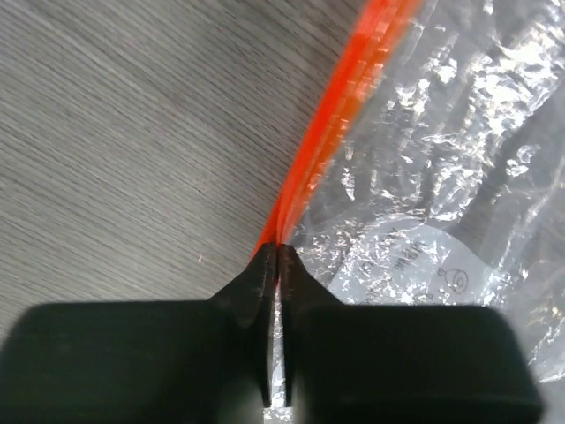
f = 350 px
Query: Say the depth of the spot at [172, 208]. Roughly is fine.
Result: 0.14 metres
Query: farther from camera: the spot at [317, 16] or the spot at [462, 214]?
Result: the spot at [462, 214]
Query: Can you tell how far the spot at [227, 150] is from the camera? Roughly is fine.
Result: 0.13 metres
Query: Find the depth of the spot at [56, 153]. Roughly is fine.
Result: 0.13 metres
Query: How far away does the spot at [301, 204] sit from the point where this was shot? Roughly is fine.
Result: 0.14 metres
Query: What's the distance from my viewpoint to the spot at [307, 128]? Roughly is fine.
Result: 0.13 metres
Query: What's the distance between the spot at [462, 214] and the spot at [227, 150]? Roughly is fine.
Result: 0.10 metres
